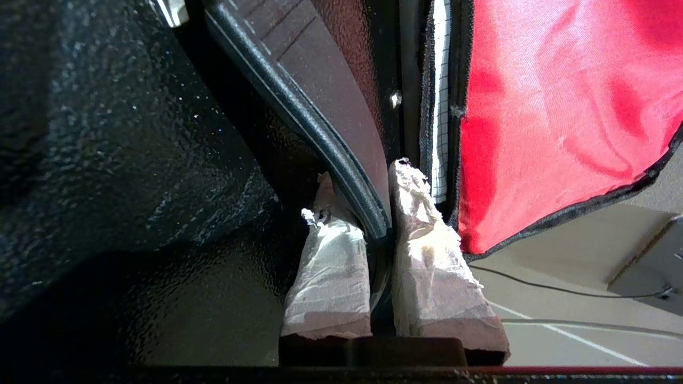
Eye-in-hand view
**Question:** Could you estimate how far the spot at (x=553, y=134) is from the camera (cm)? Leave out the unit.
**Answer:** 19.4

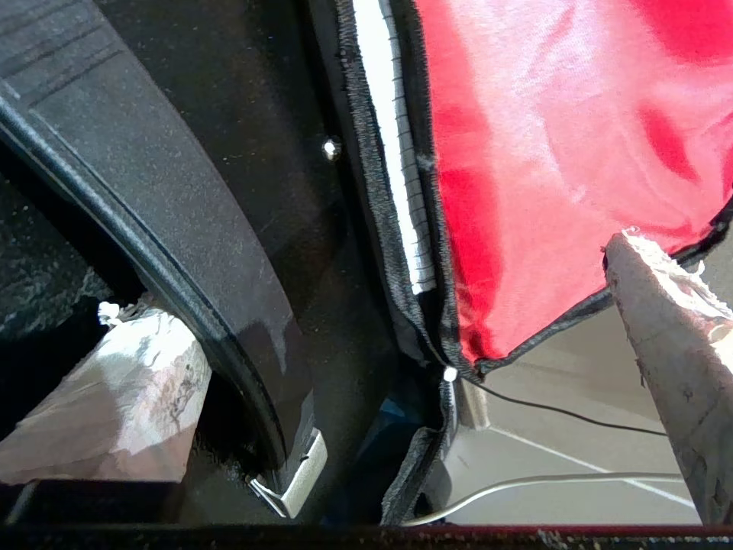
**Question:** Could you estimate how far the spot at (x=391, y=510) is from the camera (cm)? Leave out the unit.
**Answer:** 19.9

